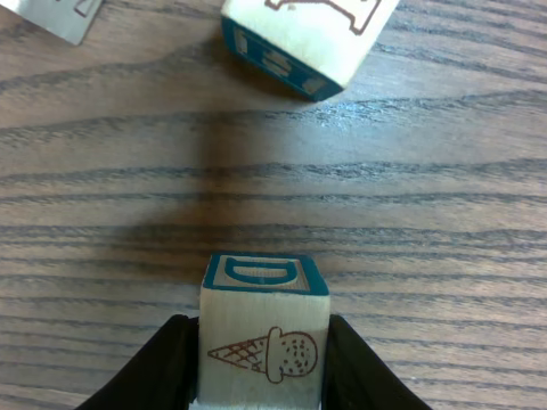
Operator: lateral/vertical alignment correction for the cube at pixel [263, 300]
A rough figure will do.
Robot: 4 mm to the right, 17 mm up
